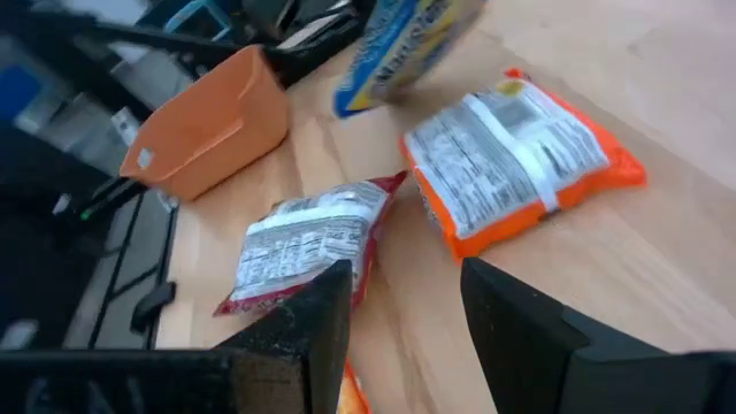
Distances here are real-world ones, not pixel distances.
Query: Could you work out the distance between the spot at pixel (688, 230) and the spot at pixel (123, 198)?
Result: About 0.682 metres, straight-line.
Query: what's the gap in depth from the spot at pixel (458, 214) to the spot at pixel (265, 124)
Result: by 0.189 metres
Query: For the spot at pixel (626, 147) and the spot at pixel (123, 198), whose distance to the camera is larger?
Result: The spot at pixel (123, 198) sits farther back.
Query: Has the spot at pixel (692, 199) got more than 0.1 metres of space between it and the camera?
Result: yes
